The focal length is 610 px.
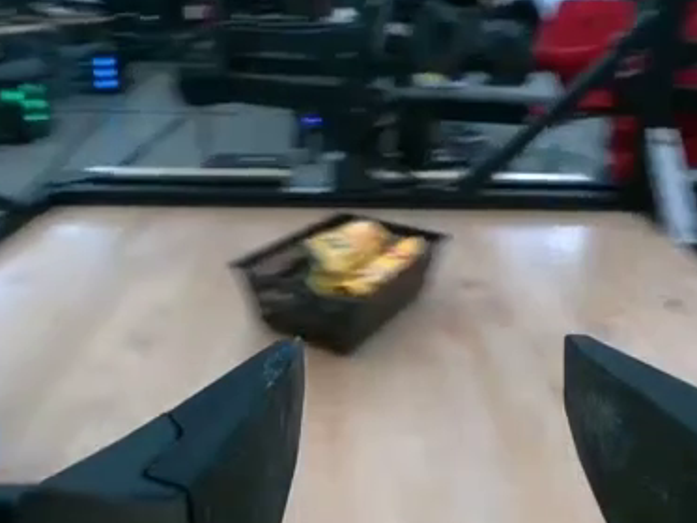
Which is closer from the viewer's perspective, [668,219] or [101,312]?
[101,312]

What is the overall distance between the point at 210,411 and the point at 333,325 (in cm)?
35.4

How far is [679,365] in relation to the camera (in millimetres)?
406

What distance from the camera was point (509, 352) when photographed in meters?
0.421

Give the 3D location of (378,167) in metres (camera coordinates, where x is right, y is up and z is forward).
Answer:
(0.038, 0.118, 0.757)

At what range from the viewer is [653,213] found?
702 mm

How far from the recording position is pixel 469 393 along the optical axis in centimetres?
37.5

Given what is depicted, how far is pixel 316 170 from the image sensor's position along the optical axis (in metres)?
0.768

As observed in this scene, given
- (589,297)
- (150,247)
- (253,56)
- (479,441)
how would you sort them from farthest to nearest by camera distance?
(253,56)
(150,247)
(589,297)
(479,441)

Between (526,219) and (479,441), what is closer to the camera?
(479,441)

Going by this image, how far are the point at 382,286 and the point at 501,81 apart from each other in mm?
303

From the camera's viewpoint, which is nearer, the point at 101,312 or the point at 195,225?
the point at 101,312

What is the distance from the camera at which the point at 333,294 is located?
41.9 centimetres

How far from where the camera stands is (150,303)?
0.483 m

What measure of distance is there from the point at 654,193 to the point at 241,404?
2.457 feet

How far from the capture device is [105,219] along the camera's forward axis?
0.643 m

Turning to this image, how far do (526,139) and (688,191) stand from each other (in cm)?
19.3

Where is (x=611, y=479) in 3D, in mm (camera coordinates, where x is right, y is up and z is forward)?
(38, -32, 87)

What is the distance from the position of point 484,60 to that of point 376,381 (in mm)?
367

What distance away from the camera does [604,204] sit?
727mm

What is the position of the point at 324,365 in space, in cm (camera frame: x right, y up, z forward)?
(-1.6, -6.9, 40.6)

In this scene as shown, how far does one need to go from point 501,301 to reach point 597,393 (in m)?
0.414

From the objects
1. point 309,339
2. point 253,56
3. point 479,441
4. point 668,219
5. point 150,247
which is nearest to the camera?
point 479,441
